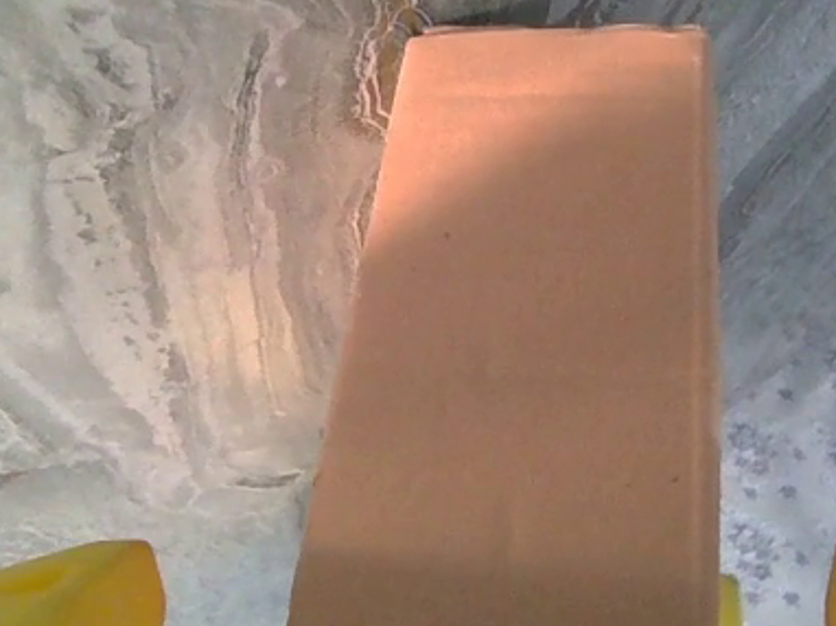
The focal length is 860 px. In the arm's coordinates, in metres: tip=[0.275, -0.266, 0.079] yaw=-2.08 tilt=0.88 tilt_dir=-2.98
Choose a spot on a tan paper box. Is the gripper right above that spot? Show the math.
Tan paper box: at (506, 592)
Spot straight below the gripper: (201, 178)
Gap right in the picture ≈ 0.000 m
Gap up in the picture ≈ 0.014 m, ignoring height (the point only appears below the landing spot because of the viewpoint)
Picture right, in the arm's axes = (cos(yaw), sin(yaw)) = (cos(-2.08), sin(-2.08)) = (-0.487, -0.873)
Picture up, in the arm's axes = (-sin(yaw), cos(yaw)) = (0.873, -0.487)
Move = gap right × picture right + gap up × picture up = 0.000 × (-0.487, -0.873) + 0.014 × (0.873, -0.487) = (0.012, -0.007) m
Goal = tip + move = (0.275, -0.266) + (0.012, -0.007) = (0.287, -0.273) m
Distance to move = √(0.012² + (-0.007)²) = 0.014 m
Lined up (within 0.02 m)? 0.014 < 0.02, so yes
